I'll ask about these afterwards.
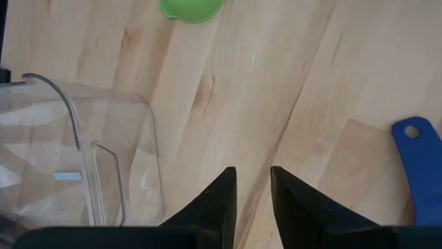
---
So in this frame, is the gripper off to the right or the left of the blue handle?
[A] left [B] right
[A] left
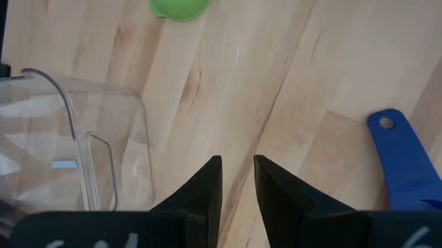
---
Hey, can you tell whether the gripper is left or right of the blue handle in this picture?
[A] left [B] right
[A] left
